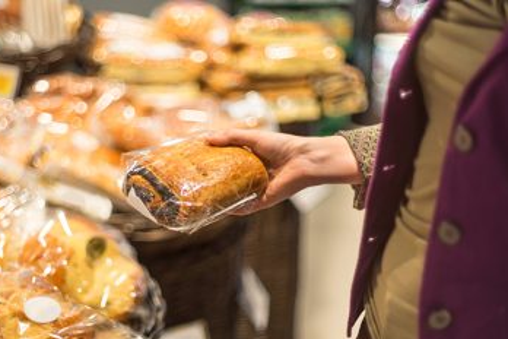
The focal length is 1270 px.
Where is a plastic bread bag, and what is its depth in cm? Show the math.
Position in the image: (191, 181)
Endpoints: (123, 187), (267, 177)
Size in pixels = √((267 − 123)² + (187 − 177)²) = 144 px
Physical size ≈ 15.7 cm
Distance from the camera = focal length × physical size ÷ size in pixels = 1270 × 15.7 ÷ 144 = 138.5 cm
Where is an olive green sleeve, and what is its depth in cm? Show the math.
Position in the image: (362, 157)
Endpoints: (362, 127), (362, 208)
Size in pixels = 208 − 127 = 81 px
Physical size ≈ 8.7 cm
Distance from the camera = focal length × physical size ÷ size in pixels = 1270 × 8.7 ÷ 81 = 136.4 cm
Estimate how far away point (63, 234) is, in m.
1.517
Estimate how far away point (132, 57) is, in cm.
242.7
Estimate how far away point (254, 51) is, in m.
2.419
